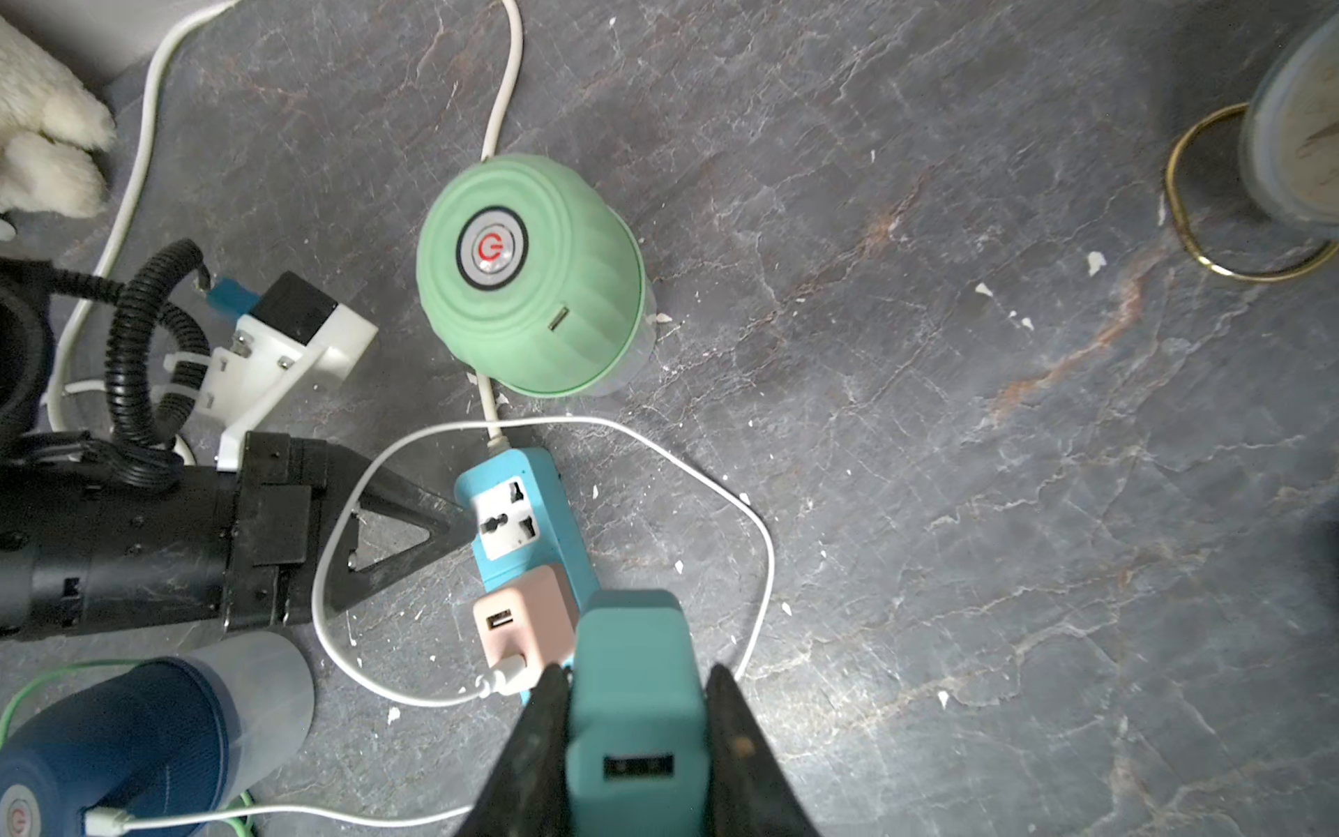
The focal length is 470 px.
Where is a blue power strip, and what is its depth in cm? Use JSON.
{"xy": [561, 536], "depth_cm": 24.8}
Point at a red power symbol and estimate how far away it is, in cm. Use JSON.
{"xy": [490, 250], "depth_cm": 16.8}
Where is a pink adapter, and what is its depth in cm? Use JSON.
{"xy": [518, 616], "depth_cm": 20.6}
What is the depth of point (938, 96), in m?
0.24
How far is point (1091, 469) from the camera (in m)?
0.22
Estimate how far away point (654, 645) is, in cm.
8.4
